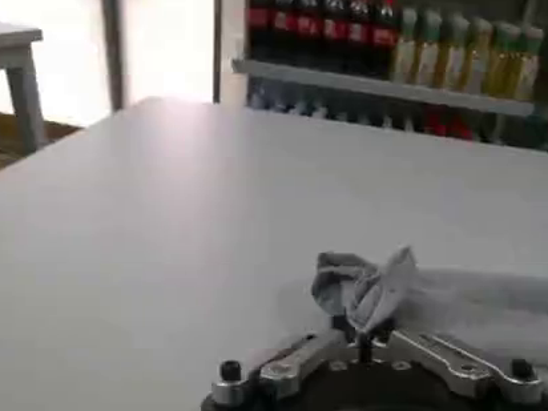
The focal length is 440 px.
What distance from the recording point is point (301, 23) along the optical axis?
4.101 feet

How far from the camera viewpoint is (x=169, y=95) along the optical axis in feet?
6.895

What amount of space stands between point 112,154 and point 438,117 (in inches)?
48.80

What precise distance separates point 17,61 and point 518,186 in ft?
3.318

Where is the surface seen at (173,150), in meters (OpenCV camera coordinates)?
(-0.091, -0.050, 0.426)

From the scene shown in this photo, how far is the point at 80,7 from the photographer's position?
79.25 inches

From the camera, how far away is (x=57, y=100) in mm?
2217

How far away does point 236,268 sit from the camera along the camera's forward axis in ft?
0.873

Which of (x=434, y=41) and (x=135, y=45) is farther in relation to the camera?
(x=135, y=45)

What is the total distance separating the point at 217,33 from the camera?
119.6 cm

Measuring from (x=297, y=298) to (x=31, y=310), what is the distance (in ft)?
0.423

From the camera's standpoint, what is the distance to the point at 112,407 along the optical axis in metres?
0.177

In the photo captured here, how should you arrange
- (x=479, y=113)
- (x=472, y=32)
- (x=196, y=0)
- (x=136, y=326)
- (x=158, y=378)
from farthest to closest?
(x=196, y=0) > (x=479, y=113) > (x=472, y=32) > (x=136, y=326) > (x=158, y=378)

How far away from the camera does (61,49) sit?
2.109 meters

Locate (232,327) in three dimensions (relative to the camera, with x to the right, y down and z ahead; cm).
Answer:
(-2.0, 6.1, 22.1)

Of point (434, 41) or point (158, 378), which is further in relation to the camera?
point (434, 41)

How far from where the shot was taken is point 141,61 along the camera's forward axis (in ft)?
6.756

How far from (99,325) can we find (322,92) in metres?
1.417

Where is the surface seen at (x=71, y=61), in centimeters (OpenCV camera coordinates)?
(-89.9, -64.5, 212.5)

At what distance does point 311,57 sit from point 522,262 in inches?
43.84

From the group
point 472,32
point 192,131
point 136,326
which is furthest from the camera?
point 472,32

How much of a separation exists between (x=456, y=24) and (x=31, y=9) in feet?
5.915

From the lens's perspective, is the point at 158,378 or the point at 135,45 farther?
the point at 135,45
